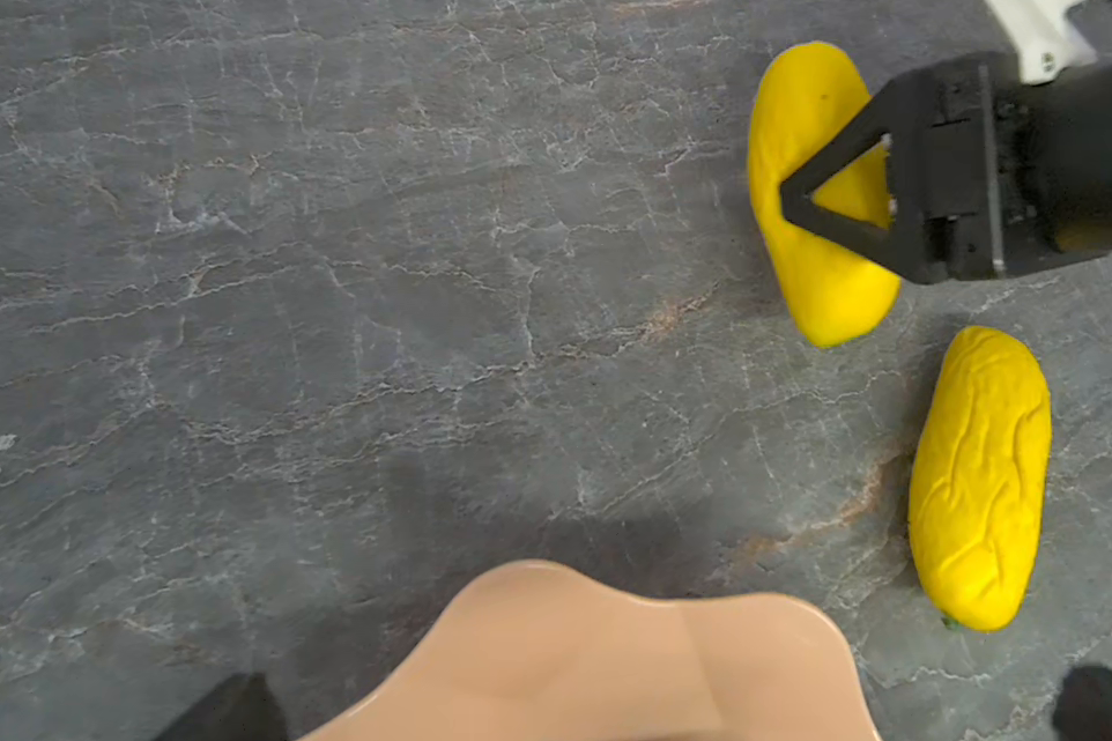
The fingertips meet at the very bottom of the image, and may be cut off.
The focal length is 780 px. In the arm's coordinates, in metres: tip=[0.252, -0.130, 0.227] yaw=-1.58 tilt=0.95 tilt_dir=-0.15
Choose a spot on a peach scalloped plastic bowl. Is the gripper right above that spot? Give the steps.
Peach scalloped plastic bowl: pixel (549, 651)
Going straight down, the gripper lands at: (525, 714)
Gap right in the picture ≈ 0.005 m
Gap up in the picture ≈ 0.017 m
Picture right, in the arm's axes = (cos(yaw), sin(yaw)) = (cos(-1.58), sin(-1.58)) = (-0.009, -1.000)
Picture up, in the arm's axes = (-sin(yaw), cos(yaw)) = (1.000, -0.009)
Move = gap right · picture right + gap up · picture up = 0.005 · (-0.009, -1.000) + 0.017 · (1.000, -0.009) = (0.017, -0.005) m
Goal = tip + move = (0.252, -0.130) + (0.017, -0.005) = (0.269, -0.135) m
Length of the move = √(0.017² + (-0.005)²) = 0.018 m
Lined up (within 0.02 m)? 0.018 < 0.02, so yes
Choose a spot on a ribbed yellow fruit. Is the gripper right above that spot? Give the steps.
Ribbed yellow fruit: pixel (980, 478)
Going straight down, the gripper lands at: (525, 714)
Gap right in the picture ≈ 0.170 m
Gap up in the picture ≈ 0.077 m
Picture right, in the arm's axes = (cos(yaw), sin(yaw)) = (cos(-1.58), sin(-1.58)) = (-0.009, -1.000)
Picture up, in the arm's axes = (-sin(yaw), cos(yaw)) = (1.000, -0.009)
Move = gap right · picture right + gap up · picture up = 0.170 · (-0.009, -1.000) + 0.077 · (1.000, -0.009) = (0.075, -0.171) m
Goal = tip + move = (0.252, -0.130) + (0.075, -0.171) = (0.327, -0.301) m
Length of the move = √(0.075² + (-0.171)²) = 0.187 m
Lined up (within 0.02 m)? 0.187 ≥ 0.02, so no
